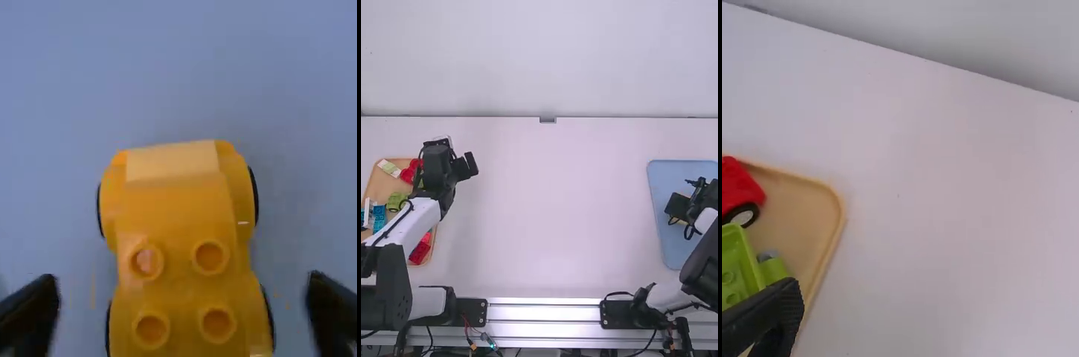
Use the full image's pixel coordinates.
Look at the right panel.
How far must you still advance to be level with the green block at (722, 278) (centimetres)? Looks like 8.2 cm.
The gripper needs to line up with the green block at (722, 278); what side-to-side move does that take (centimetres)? Maybe 15.2 cm left.
